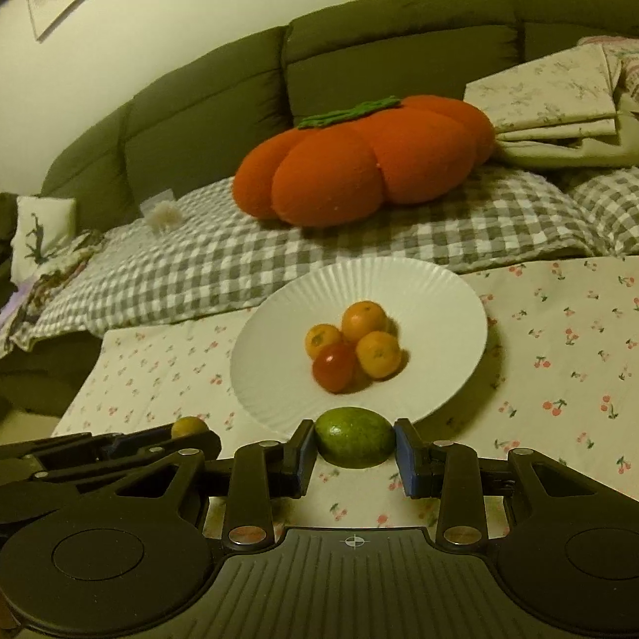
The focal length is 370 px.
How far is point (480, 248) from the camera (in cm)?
35.3
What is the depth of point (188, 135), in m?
0.818
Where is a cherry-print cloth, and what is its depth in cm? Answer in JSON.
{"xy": [613, 367], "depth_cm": 23.5}
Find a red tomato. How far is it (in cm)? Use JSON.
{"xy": [334, 364], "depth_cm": 27.3}
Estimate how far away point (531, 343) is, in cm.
28.1
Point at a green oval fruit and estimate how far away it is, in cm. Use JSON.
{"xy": [354, 438], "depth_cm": 12.6}
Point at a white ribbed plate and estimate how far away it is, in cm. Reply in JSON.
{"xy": [438, 316], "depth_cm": 30.3}
